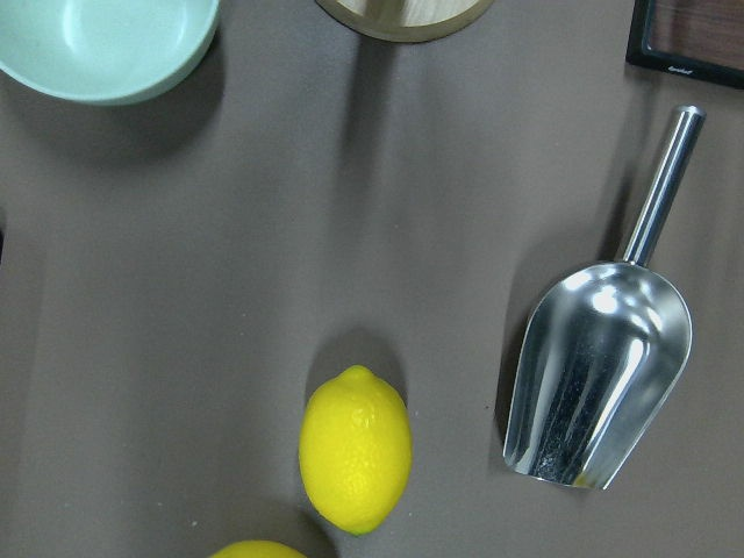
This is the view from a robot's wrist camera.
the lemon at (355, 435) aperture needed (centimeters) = 6.2
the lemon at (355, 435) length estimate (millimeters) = 90
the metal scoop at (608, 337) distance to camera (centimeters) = 32.3
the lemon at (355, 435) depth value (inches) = 11.0
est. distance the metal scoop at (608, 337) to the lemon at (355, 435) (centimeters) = 16.4
